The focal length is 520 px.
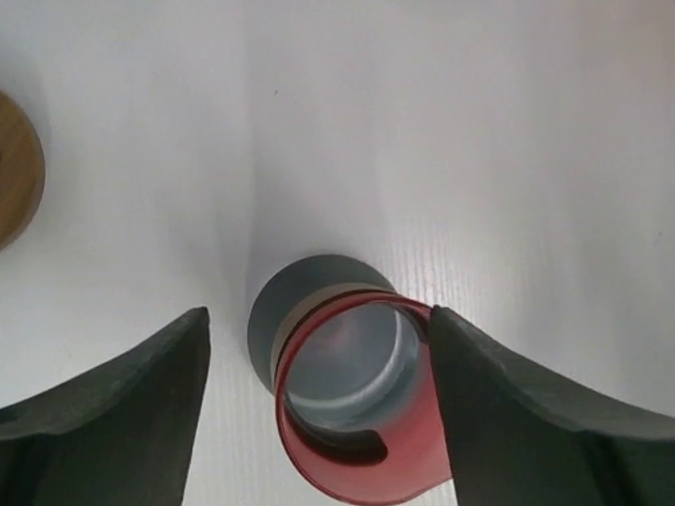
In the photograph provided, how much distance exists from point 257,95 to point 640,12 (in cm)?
24.7

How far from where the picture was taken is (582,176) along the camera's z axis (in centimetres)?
32.7

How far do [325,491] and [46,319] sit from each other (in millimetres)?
190

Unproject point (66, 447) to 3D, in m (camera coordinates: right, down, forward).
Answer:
(-0.035, 0.025, 0.067)

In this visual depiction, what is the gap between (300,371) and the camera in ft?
0.982

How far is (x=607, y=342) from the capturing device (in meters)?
0.333

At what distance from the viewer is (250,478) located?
0.297 meters

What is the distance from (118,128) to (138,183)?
1.23 inches

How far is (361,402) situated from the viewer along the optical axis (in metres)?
0.303

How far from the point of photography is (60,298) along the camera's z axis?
0.277 meters

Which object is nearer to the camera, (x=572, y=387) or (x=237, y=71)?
(x=572, y=387)

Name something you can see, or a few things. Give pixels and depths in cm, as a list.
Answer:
- red jug (354, 402): 30.3 cm

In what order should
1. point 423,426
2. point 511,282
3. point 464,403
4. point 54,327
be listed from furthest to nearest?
point 511,282
point 54,327
point 423,426
point 464,403

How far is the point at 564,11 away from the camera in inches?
12.70

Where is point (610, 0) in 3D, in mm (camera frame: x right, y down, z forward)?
(169, -157, 327)

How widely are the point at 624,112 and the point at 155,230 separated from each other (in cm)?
29.4

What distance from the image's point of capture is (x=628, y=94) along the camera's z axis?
33.1 centimetres
